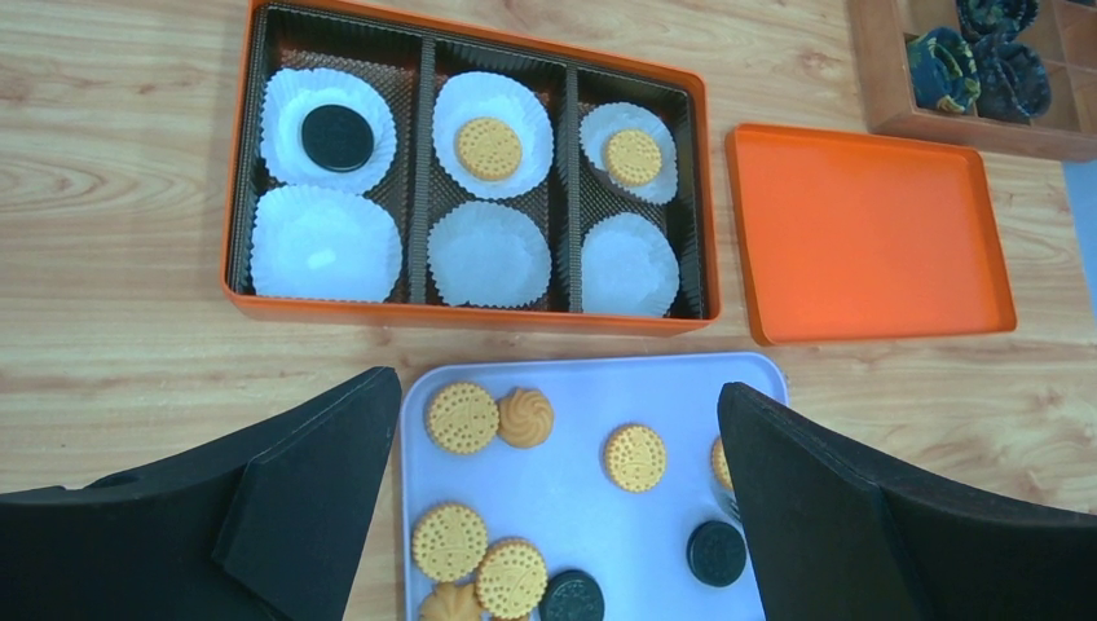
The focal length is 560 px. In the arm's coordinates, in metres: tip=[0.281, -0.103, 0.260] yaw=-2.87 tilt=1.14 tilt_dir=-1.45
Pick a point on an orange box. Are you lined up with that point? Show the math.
Orange box: at (401, 48)
Spot straight below the gripper: (444, 424)
Gap right in the image: about -0.052 m
Gap up in the image: about 0.251 m
Image right, in the arm's axes = (cos(yaw), sin(yaw)) = (cos(-2.87), sin(-2.87)) = (-0.963, -0.268)
Image up, in the arm's axes = (-sin(yaw), cos(yaw)) = (0.268, -0.963)
Move = gap right * image right + gap up * image up = -0.052 * (-0.963, -0.268) + 0.251 * (0.268, -0.963) = (0.117, -0.228) m
New position = tip + move = (0.281, -0.103) + (0.117, -0.228) = (0.398, -0.331) m
Distance to move = sqrt(0.117^2 + (-0.228)^2) = 0.256 m
Lined up (within 0.02 m)? 0.256 >= 0.02, so no
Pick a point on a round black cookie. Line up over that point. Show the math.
Round black cookie: at (718, 546)
Spot straight below the gripper: (444, 424)
Gap right in the image: about 0.210 m
Gap up in the image: about -0.082 m
Image right, in the arm's axes = (cos(yaw), sin(yaw)) = (cos(-2.87), sin(-2.87)) = (-0.963, -0.268)
Image up, in the arm's axes = (-sin(yaw), cos(yaw)) = (0.268, -0.963)
Move = gap right * image right + gap up * image up = 0.210 * (-0.963, -0.268) + (-0.082) * (0.268, -0.963) = (-0.224, 0.023) m
New position = tip + move = (0.281, -0.103) + (-0.224, 0.023) = (0.057, -0.080) m
Distance to move = sqrt((-0.224)^2 + 0.023^2) = 0.225 m
Lined up before moving (within 0.02 m)? 0.225 >= 0.02, so no
